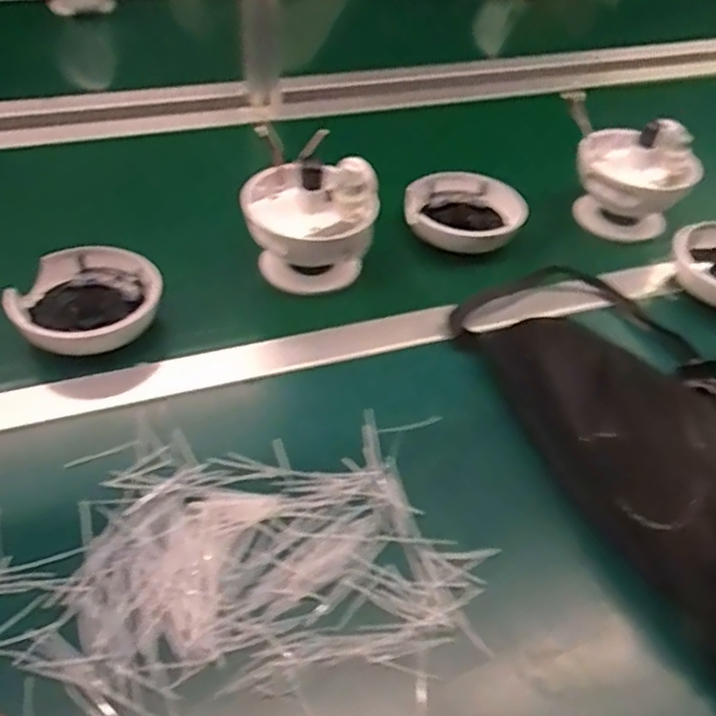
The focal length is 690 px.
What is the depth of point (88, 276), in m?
0.569
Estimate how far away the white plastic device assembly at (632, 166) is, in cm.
76.3
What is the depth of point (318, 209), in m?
0.600
